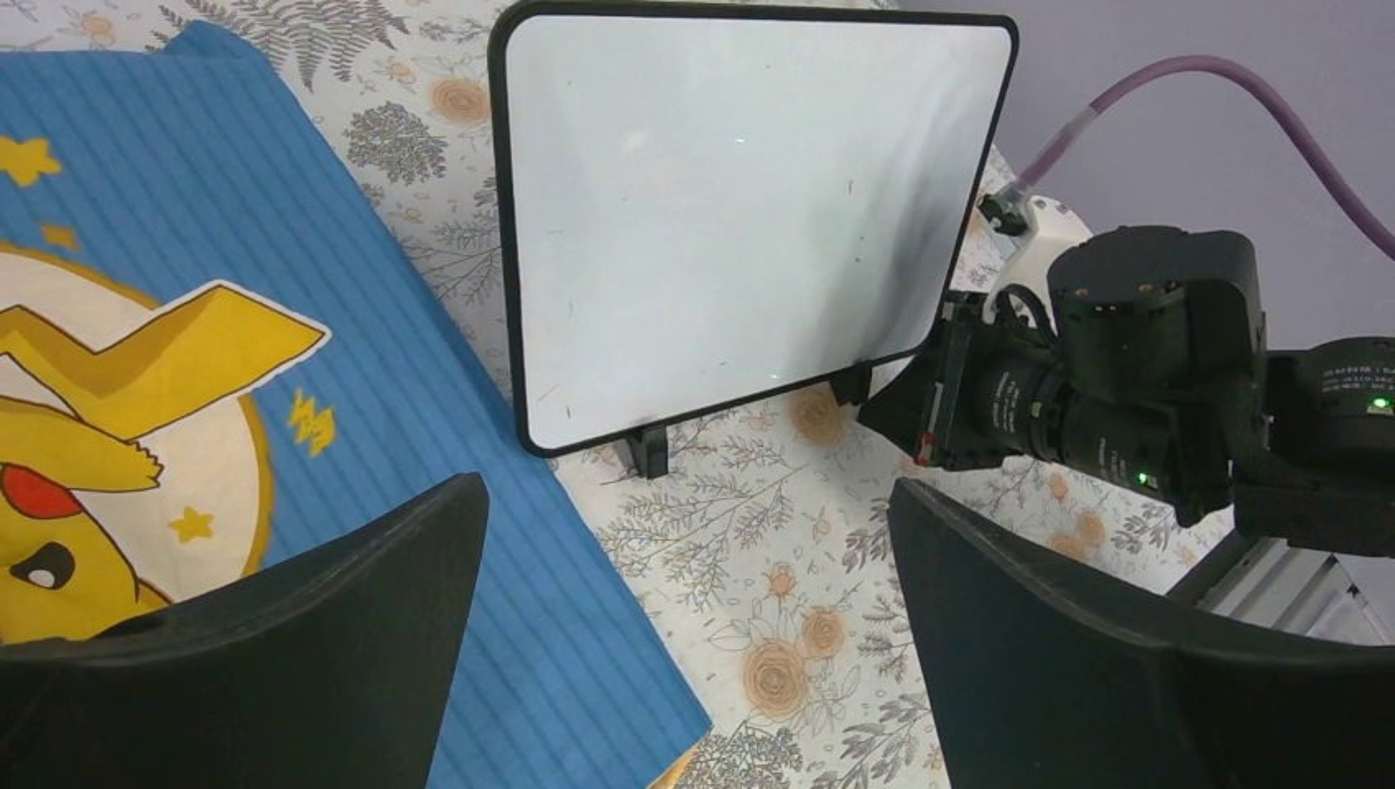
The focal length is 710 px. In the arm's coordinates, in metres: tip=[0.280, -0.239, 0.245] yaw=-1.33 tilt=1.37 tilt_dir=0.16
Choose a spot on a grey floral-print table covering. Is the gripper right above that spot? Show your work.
Grey floral-print table covering: at (747, 546)
Where the gripper would land: (515, 643)
Gap right in the image ≈ 0.129 m
Gap up in the image ≈ 0.066 m
Image right, in the arm's axes = (cos(yaw), sin(yaw)) = (cos(-1.33), sin(-1.33)) = (0.238, -0.971)
Image up, in the arm's axes = (-sin(yaw), cos(yaw)) = (0.971, 0.238)
Move = gap right × image right + gap up × image up = 0.129 × (0.238, -0.971) + 0.066 × (0.971, 0.238) = (0.095, -0.110) m
Target = tip + move = (0.280, -0.239) + (0.095, -0.110) = (0.375, -0.349) m
Distance to move = √(0.095² + (-0.110)²) = 0.145 m
Lined up (within 0.02 m)? 0.145 ≥ 0.02, so no
